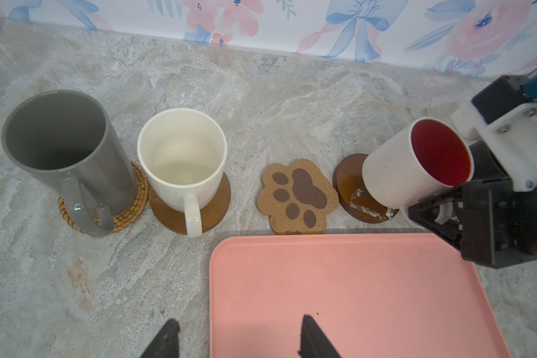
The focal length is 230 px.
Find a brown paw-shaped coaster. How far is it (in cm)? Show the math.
Location: (298, 195)
Edge pixels: (257, 197), (337, 196)
Size in pixels = sqrt((337 - 257)^2 + (197 - 196)^2) = 80 px
Real size ≈ 11.9 cm
Depth = focal length * real size / size in pixels = 230 * 11.9 / 80 = 34.2 cm
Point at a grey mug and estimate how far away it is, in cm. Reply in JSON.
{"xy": [61, 142], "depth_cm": 23.1}
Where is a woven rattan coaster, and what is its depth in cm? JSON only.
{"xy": [124, 220], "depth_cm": 27.8}
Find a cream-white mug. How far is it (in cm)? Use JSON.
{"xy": [182, 147], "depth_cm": 26.1}
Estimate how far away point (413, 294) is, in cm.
29.7
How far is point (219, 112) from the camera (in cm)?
36.2
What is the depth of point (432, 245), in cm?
32.5
